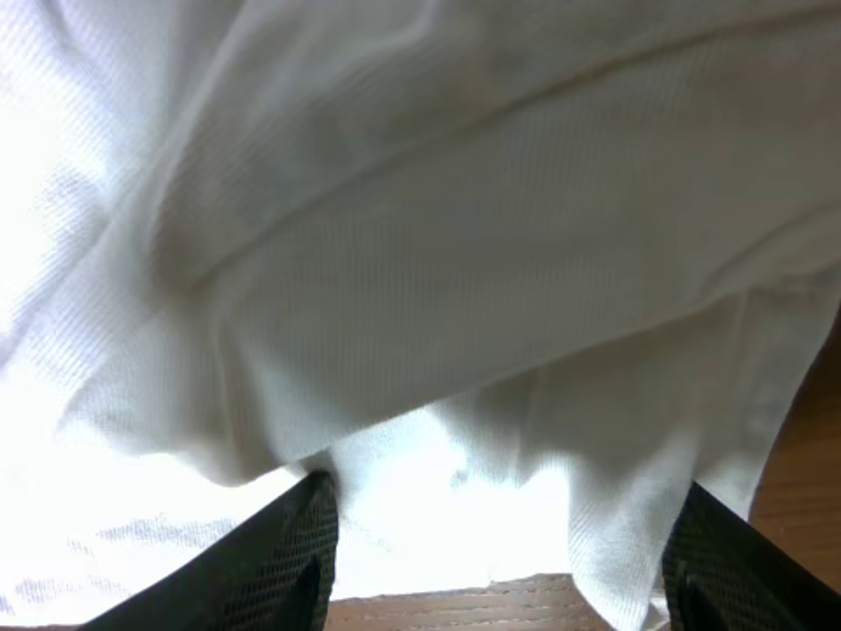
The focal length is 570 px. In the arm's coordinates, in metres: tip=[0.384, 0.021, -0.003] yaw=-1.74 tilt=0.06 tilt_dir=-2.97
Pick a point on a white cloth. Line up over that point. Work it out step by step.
White cloth: pixel (332, 212)
Going straight down, the gripper lands at: (497, 517)
Error right in the picture ≈ -0.019 m
Error up in the picture ≈ 0.054 m
Picture right, in the arm's axes = (cos(yaw), sin(yaw)) = (cos(-1.74), sin(-1.74)) = (-0.168, -0.986)
Picture up, in the arm's axes = (-sin(yaw), cos(yaw)) = (0.986, -0.168)
Move = error right × picture right + error up × picture up = -0.019 × (-0.168, -0.986) + 0.054 × (0.986, -0.168) = (0.056, 0.010) m
Target = tip + move = (0.384, 0.021) + (0.056, 0.010) = (0.440, 0.031) m
Length of the move = √(0.056² + 0.010²) = 0.057 m
Lined up to begin with (within 0.02 m)? 0.057 ≥ 0.02, so no
